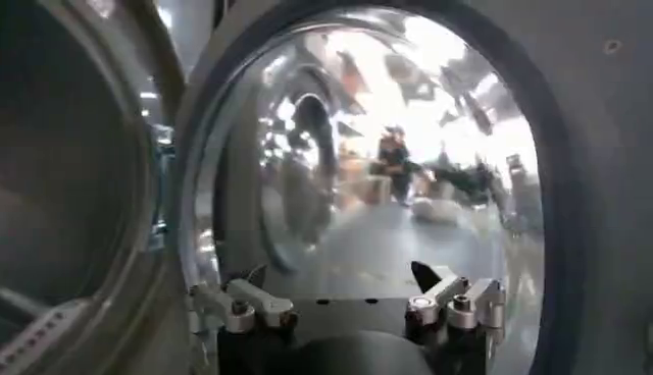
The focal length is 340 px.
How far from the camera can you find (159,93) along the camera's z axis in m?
0.415

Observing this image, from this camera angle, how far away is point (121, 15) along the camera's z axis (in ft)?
1.180

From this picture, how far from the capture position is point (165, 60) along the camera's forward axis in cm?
41.2

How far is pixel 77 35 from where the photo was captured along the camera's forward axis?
1.096ft

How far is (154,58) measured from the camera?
401 millimetres

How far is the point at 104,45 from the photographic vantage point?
0.351m

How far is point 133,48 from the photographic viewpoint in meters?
0.378

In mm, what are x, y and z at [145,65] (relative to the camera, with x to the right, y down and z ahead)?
(-214, -149, 393)

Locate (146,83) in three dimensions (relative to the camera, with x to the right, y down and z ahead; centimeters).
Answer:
(-21.6, -13.0, 39.9)

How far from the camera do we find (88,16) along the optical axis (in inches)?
13.09

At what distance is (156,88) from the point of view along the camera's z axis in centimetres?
41.0

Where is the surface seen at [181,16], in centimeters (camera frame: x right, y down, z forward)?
(-18.3, -21.9, 41.8)
